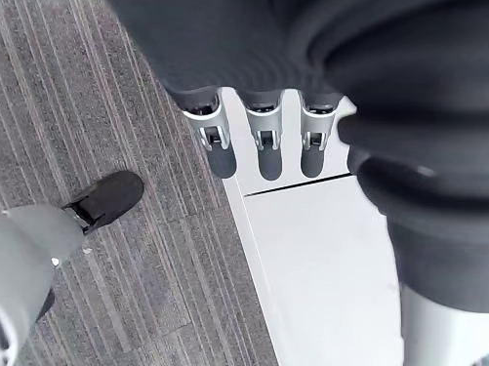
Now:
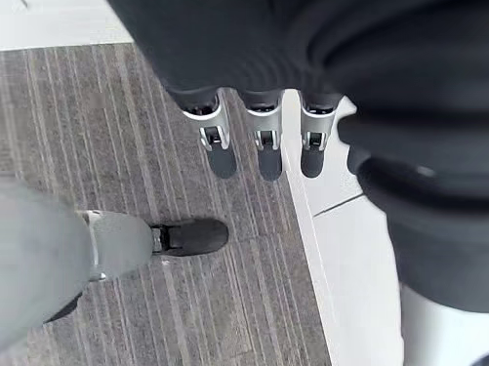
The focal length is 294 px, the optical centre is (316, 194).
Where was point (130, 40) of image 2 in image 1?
out of view
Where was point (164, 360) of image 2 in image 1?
[101, 346]
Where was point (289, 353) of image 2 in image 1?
[227, 319]
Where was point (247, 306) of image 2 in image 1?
[182, 284]
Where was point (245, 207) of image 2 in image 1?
[171, 186]
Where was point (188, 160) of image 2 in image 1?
[100, 137]
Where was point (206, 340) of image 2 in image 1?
[143, 320]
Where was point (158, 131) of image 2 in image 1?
[58, 105]
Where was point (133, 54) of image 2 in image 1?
[15, 10]
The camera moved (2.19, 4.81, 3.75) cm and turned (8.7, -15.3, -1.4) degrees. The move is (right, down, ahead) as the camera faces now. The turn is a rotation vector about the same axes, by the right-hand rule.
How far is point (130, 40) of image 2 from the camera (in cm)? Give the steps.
In image 1: out of view, so can't triangulate
Estimated depth ≈ 54.4 cm
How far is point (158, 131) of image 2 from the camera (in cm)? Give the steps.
In image 1: (58, 105)
Lens distortion: small
With the camera's turn undone = (58, 105) rotated by (-8.7, 15.3, 1.4) degrees = (179, 158)
Parallax in y = 158 - 131 = 27 px
Pixels from centre = 158 - 194 = -36 px
Depth = (focal length × move down - pixels from centre × move ahead) / parallax = (294 × 4.81 - (-36) × 3.75) / 27 = (1414.14 - (-135)) / 27 = 1549.14 / 27 = 57.4 cm
